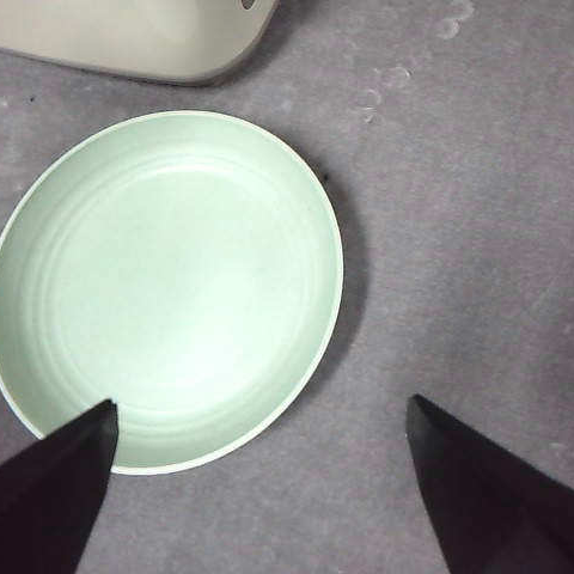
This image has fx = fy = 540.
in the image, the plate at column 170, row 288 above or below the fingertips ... above
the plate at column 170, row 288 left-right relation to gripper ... left
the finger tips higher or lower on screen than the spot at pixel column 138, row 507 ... higher
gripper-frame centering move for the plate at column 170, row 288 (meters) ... 0.053 left, 0.041 down
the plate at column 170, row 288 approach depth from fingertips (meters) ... 0.182
